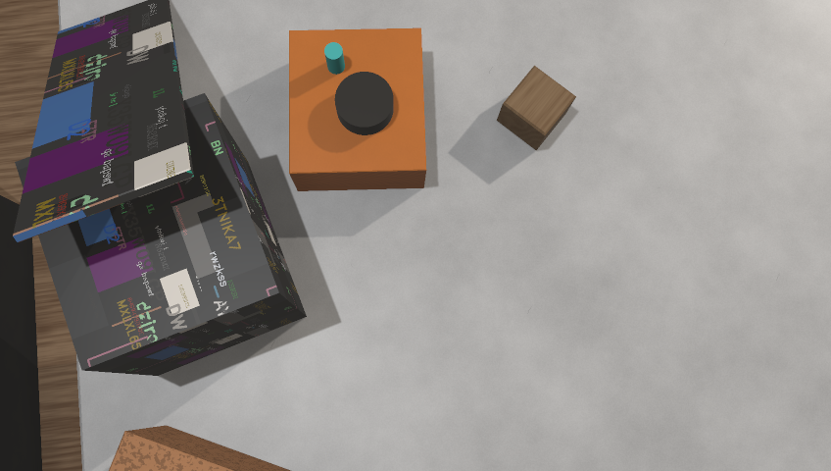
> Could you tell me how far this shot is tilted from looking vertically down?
11°.
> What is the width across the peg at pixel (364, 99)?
33 millimeters.
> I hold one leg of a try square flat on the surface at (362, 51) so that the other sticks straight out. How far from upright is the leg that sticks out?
0°.
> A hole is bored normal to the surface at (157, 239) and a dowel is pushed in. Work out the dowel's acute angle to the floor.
90°.
